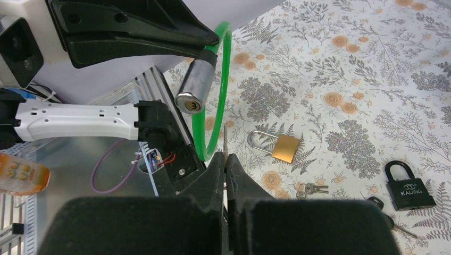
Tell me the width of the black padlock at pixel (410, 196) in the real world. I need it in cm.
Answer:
roughly 5.6 centimetres
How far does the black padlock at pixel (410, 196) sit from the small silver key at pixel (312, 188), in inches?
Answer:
Roughly 6.3 inches in a straight line.
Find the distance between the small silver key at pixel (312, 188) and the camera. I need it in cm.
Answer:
Close to 45.7 centimetres.
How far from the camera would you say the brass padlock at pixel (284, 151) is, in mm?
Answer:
Roughly 491 millimetres from the viewpoint.
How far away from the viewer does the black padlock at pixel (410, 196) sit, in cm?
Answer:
The camera is 38.6 centimetres from the black padlock at pixel (410, 196).
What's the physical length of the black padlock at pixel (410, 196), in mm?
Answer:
About 86 millimetres.
